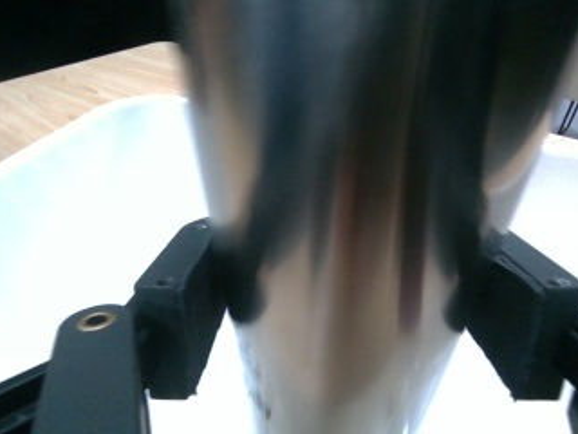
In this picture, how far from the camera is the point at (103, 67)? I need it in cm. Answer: 52.7 cm
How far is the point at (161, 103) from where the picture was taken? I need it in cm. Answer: 20.2 cm
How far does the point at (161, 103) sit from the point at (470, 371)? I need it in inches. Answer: 7.7 in
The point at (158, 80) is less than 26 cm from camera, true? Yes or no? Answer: no
